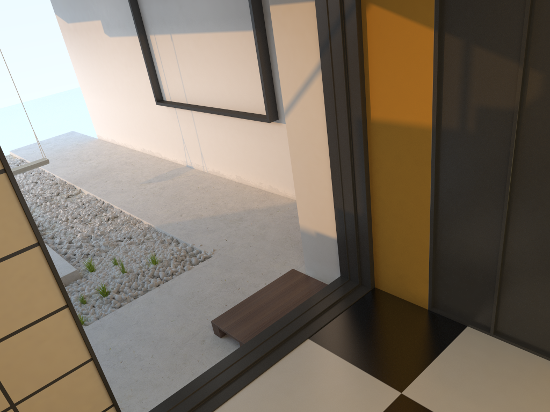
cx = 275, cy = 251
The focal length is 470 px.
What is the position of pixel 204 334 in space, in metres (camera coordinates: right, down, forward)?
(-0.43, 0.52, 2.94)

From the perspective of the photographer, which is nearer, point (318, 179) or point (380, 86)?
point (380, 86)

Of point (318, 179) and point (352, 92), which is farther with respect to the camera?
point (318, 179)

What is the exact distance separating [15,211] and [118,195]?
3870 millimetres

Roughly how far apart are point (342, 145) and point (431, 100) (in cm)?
55

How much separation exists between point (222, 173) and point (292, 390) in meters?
3.36

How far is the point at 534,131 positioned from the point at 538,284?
2.25 ft

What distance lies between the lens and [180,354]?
9.22 ft

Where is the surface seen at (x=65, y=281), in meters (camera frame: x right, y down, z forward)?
(-1.65, 0.24, 3.74)

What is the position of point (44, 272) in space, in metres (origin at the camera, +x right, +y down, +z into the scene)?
(-0.78, 0.08, 1.62)

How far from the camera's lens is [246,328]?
9.08 ft

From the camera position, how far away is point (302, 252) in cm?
361

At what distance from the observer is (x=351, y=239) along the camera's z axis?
2.77 metres

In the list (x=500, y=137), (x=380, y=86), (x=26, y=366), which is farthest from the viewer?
(x=380, y=86)

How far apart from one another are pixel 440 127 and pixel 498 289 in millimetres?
806

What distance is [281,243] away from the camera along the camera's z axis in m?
3.78

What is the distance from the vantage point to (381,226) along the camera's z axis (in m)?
2.61

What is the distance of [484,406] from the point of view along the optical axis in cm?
204

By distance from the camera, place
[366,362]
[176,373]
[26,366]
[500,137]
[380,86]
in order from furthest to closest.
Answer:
[176,373]
[366,362]
[380,86]
[500,137]
[26,366]

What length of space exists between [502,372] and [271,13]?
7.00ft

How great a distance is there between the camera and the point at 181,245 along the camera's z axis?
4058mm

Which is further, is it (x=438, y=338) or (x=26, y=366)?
(x=438, y=338)

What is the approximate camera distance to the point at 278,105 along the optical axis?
4031 millimetres
